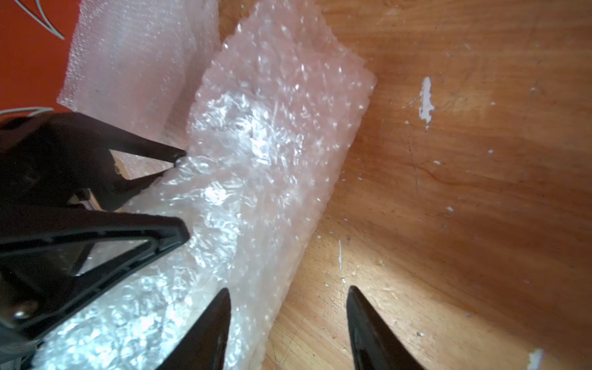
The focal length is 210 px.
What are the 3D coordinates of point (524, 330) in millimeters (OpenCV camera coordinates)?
(120, 71, 106)

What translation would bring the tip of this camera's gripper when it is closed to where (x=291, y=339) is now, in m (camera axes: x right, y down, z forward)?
(0.001, 0.075, 0.082)

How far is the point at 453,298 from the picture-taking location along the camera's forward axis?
12.2cm

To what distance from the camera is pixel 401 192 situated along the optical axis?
0.141 meters

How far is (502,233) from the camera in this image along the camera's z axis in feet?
0.370

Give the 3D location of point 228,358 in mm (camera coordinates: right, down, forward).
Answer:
(-48, 128, 160)

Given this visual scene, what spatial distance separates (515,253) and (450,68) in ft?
0.349

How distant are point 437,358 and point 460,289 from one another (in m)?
0.042

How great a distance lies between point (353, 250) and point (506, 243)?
0.275 ft

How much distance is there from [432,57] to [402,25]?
0.109ft

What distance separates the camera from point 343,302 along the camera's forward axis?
15.6cm

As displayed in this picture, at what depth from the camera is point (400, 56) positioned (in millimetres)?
148

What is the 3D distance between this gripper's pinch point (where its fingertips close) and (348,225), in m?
0.079

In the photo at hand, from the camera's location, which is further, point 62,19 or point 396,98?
point 62,19

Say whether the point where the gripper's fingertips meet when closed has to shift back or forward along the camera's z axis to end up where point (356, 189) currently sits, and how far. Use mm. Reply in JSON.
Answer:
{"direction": "forward", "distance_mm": 62}

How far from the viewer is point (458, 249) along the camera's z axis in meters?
0.122

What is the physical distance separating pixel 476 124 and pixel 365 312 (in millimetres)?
121

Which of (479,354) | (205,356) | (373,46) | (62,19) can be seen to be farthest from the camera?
(62,19)

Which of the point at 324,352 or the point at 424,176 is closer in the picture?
the point at 424,176

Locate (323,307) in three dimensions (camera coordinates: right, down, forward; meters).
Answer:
(0.027, 0.093, 0.164)

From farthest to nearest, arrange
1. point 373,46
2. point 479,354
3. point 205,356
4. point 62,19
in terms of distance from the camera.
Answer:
point 62,19, point 373,46, point 479,354, point 205,356

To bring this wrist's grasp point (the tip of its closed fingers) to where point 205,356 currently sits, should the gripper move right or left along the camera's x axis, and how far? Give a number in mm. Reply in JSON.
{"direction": "left", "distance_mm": 28}

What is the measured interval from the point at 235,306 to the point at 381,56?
8.36 inches

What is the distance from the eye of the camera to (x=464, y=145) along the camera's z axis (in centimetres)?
12.5

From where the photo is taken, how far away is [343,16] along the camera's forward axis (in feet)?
0.566

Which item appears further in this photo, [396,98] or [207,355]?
[396,98]

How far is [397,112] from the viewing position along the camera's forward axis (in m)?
0.146
